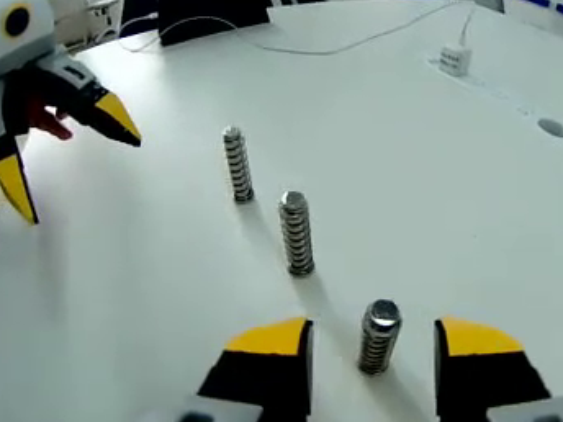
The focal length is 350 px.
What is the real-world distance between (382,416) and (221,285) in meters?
0.115

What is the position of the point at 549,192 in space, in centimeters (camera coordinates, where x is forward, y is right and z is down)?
(22.7, 22.1, -0.9)

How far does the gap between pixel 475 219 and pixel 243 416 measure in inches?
8.43

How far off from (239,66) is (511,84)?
392 millimetres

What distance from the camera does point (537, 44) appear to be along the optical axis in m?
0.540

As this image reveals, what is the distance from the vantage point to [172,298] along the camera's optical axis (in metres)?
0.200

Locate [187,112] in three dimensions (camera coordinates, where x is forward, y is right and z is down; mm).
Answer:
(367, -109, -105)

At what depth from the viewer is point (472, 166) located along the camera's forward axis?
26.2cm

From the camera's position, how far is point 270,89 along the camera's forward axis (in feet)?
1.286

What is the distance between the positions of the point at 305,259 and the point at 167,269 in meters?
0.091

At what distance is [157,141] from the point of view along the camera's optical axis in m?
0.328

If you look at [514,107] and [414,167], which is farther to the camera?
[514,107]

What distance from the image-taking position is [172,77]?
1.475ft

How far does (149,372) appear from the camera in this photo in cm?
16.6

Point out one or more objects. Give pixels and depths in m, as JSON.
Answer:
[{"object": "metal pin", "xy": [383, 316], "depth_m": 0.120}]

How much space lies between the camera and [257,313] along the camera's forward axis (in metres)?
0.190

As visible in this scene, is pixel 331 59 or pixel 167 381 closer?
pixel 167 381

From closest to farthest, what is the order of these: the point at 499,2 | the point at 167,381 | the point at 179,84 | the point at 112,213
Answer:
1. the point at 167,381
2. the point at 112,213
3. the point at 179,84
4. the point at 499,2
